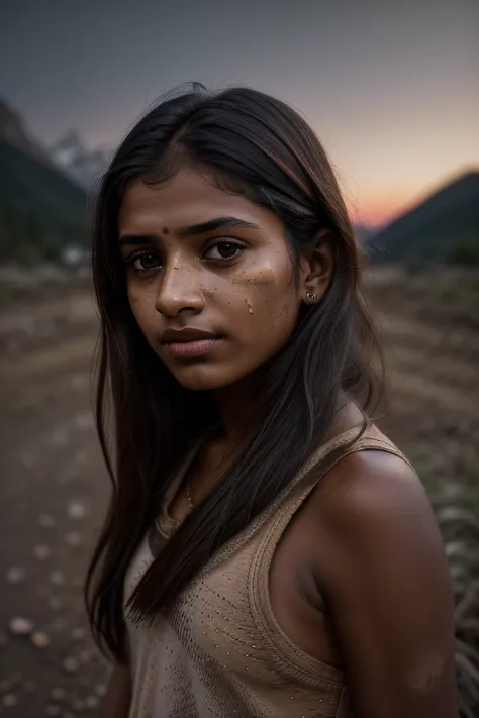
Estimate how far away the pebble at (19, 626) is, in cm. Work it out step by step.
Edges: (8, 626), (33, 626)
Real size ≈ 9.5 cm
Apparent size = 33 − 8 = 25 px
Focal length ≈ 580 px
Distance from the camera = focal length × real size ÷ apparent size = 580 × 9.5 ÷ 25 = 220.4 cm
